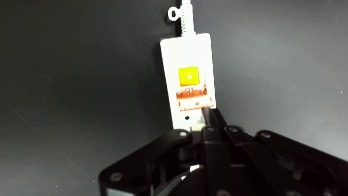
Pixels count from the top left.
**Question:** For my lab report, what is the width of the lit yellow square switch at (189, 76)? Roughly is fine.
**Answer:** 21 millimeters

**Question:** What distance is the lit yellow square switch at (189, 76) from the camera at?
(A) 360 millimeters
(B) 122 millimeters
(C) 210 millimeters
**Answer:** C

